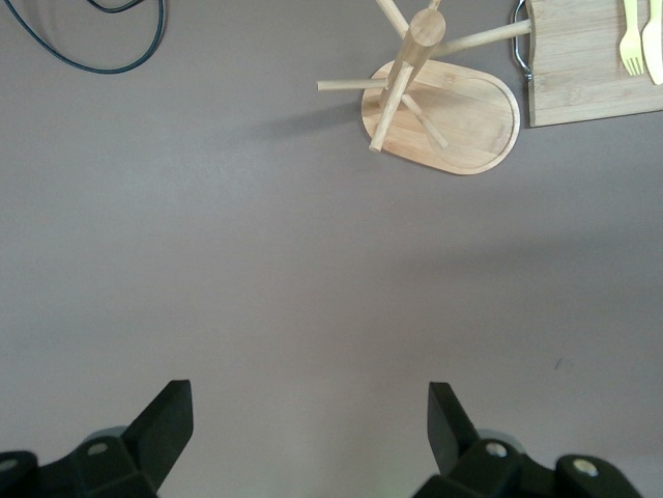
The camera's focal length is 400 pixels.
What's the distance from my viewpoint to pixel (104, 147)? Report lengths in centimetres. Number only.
58.0

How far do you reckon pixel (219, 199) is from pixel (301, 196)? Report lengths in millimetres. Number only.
122

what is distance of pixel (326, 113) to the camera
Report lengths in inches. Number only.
22.1

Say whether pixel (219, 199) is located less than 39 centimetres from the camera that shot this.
no

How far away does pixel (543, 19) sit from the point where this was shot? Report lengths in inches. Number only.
20.3

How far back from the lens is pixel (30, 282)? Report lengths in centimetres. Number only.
62.0

